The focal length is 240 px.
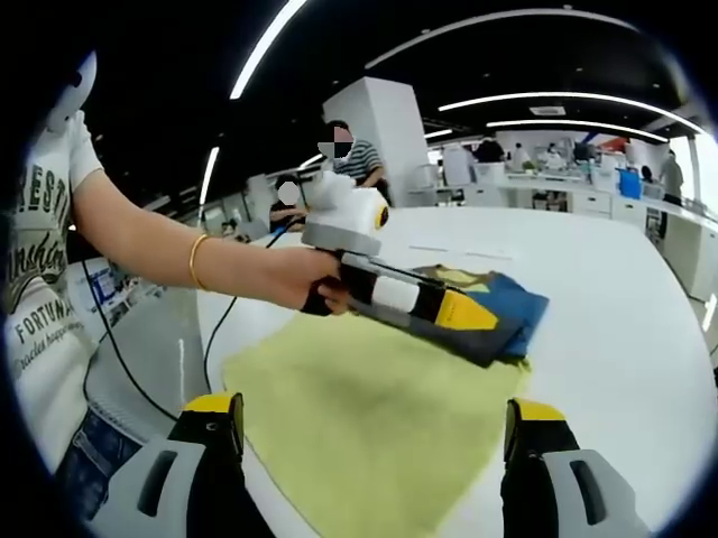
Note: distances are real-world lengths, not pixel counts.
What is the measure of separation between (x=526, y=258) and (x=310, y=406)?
18.97 inches

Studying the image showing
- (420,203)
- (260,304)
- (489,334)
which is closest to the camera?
(489,334)

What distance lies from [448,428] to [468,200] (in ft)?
8.257

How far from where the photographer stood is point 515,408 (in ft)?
0.273

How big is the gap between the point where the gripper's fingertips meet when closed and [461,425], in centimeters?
10.0

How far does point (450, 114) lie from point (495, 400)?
6.065m

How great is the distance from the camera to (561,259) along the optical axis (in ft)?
1.249

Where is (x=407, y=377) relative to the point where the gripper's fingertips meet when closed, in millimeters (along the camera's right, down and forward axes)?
(27, 39, 111)

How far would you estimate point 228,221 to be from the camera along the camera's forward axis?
449.3 centimetres

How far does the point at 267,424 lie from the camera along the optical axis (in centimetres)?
21.2

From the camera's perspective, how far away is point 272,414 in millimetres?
225

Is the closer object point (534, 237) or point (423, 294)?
point (423, 294)

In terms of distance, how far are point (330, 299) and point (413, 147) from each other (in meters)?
3.493

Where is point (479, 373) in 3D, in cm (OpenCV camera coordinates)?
(11.0, 8.7, 21.3)

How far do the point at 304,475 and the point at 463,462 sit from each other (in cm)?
13.4

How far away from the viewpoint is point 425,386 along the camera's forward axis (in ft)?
0.725

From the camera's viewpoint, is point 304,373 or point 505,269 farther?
point 505,269

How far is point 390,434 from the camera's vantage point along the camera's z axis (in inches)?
7.13

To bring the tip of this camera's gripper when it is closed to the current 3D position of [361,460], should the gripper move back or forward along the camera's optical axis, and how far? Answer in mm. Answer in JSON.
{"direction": "forward", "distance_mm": 35}

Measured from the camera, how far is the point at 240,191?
14.762 ft

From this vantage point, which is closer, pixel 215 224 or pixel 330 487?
pixel 330 487

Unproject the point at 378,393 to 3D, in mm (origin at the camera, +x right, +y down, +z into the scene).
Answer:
(7, 108, 227)

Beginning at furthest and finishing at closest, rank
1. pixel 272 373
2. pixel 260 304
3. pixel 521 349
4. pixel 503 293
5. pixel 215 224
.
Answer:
1. pixel 215 224
2. pixel 260 304
3. pixel 503 293
4. pixel 272 373
5. pixel 521 349

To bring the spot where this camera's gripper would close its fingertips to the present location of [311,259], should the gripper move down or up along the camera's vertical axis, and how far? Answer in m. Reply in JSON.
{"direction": "up", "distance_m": 0.080}

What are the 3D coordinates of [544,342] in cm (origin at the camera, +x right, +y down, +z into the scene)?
(19.9, 6.2, 21.7)

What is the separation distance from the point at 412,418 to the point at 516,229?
65.1 cm

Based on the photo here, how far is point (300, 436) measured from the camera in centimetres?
19.4
